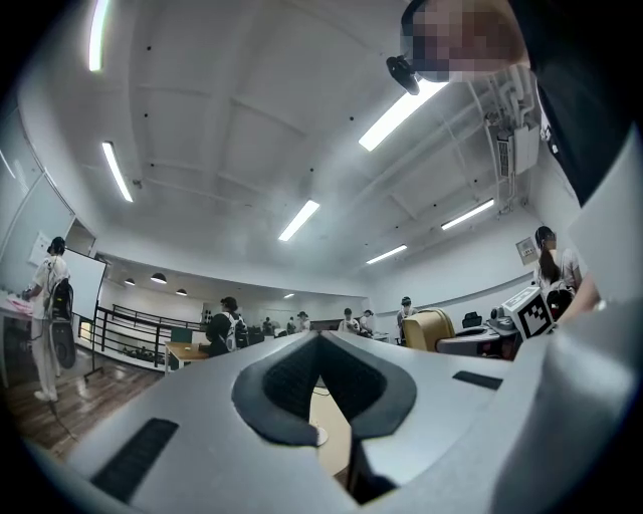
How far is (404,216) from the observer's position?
3481 millimetres

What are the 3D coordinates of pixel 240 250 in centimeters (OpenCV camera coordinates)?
(-206.0, -18.0, 369.2)

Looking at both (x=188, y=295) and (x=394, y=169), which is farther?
(x=188, y=295)

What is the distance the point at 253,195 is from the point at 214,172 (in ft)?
3.084

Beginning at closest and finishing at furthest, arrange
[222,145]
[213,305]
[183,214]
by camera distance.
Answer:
[222,145]
[183,214]
[213,305]

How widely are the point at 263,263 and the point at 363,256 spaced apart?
11.057 ft

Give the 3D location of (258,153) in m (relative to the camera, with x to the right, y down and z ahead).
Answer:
(-1.048, -1.801, 2.206)

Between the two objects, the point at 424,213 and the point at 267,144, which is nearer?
the point at 267,144

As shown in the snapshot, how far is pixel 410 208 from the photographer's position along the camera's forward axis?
10.506 ft

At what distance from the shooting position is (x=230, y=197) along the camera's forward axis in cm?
299.7

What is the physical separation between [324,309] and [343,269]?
337.5 cm

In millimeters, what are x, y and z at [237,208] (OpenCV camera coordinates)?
(-1972, -1184, 3296)

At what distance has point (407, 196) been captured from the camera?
2.924 meters

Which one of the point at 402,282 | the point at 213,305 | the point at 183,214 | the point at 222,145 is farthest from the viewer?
the point at 213,305

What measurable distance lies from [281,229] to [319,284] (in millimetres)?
2082

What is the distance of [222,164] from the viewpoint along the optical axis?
2286 mm

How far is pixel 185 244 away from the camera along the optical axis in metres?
2.890

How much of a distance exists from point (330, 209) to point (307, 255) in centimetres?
192.2

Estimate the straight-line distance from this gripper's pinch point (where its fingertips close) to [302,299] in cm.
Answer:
828.5

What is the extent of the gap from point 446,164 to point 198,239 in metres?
5.651

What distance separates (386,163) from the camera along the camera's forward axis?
2.327 metres

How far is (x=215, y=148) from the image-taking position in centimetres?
198.2

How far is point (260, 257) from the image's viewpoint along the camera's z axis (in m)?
3.962

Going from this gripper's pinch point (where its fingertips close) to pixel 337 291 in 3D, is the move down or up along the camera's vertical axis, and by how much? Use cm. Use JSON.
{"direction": "down", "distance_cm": 112.3}

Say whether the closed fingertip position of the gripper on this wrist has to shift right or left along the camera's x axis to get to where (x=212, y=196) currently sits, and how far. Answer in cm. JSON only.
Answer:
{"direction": "left", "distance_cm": 168.3}

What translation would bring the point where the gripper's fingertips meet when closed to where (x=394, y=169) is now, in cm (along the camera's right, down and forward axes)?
(131.6, -162.2, 219.7)

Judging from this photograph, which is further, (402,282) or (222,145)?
(402,282)
